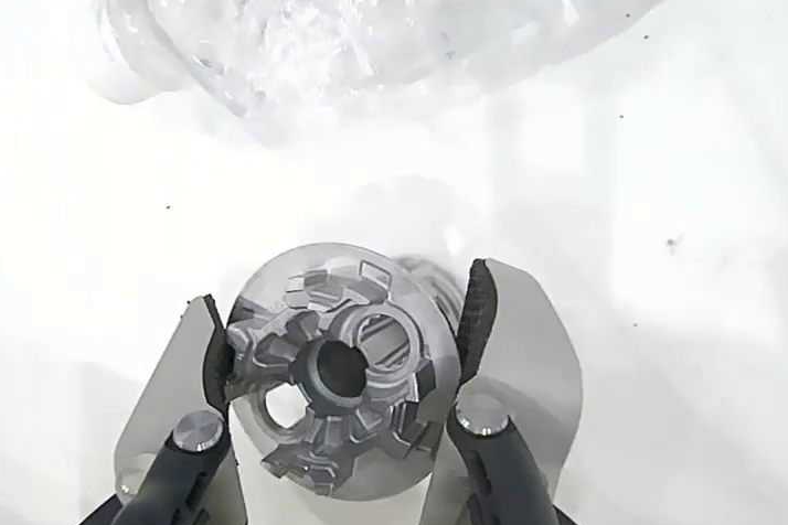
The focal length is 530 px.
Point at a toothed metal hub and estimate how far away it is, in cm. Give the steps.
Position in the image: (353, 327)
Edges: (339, 496), (346, 246)
Span in the image = sqrt((346 - 339)^2 + (496 - 246)^2) = 250 px
Physical span ≈ 5.8 cm
Depth = focal length * physical span / span in the image = 530 * 5.8 / 250 = 12.3 cm
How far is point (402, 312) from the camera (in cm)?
11.4
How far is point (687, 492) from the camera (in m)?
0.140
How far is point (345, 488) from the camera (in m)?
0.121
